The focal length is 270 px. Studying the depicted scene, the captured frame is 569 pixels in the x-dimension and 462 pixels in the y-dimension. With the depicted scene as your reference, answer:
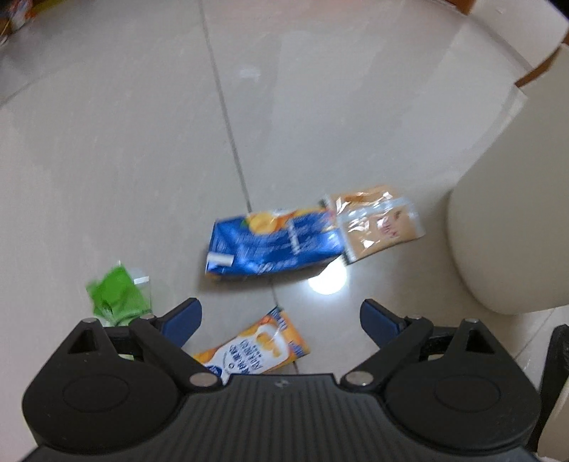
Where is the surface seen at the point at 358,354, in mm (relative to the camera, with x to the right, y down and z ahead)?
(64, 99, 197)

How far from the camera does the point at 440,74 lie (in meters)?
0.389

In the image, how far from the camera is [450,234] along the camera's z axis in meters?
0.236

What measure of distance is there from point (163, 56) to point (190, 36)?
79 millimetres

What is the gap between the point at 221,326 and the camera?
195 mm

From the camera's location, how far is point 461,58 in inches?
18.96

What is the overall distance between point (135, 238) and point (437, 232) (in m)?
0.295

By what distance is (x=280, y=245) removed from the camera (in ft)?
0.674

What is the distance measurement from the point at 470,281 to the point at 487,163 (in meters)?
0.119

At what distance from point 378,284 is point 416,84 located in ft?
1.187

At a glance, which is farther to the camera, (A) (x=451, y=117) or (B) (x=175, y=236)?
(A) (x=451, y=117)

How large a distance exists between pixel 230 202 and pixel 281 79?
0.642 feet

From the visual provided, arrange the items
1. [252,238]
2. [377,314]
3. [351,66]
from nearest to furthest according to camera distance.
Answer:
1. [377,314]
2. [252,238]
3. [351,66]

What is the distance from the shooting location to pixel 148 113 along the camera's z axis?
257 mm

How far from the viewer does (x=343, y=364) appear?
0.630ft

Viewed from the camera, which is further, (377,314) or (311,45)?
(311,45)

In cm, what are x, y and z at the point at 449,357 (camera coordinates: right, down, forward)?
(5.0, 3.6, 6.0)

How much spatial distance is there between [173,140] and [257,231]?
0.142 meters

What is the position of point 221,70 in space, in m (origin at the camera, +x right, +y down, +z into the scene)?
(-0.083, -0.225, 0.296)

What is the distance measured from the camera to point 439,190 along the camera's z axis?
26.1 centimetres

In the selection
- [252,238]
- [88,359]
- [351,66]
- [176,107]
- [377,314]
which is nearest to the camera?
[88,359]

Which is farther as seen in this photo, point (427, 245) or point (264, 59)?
point (264, 59)

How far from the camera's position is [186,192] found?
0.226m
